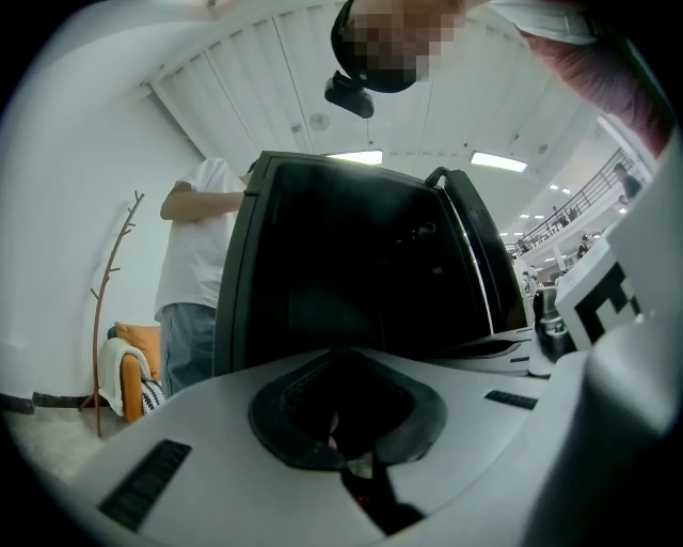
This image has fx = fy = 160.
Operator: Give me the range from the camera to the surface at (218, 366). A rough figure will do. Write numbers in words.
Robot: four inches
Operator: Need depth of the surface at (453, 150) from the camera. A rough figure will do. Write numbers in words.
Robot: sixty-seven inches
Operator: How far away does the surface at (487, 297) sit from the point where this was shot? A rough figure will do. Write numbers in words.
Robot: eight inches
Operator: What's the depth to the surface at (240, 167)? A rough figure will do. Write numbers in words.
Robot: seventy-two inches
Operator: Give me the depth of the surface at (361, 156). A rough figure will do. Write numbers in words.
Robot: sixty-one inches
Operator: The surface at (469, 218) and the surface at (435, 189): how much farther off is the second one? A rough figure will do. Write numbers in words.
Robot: two inches
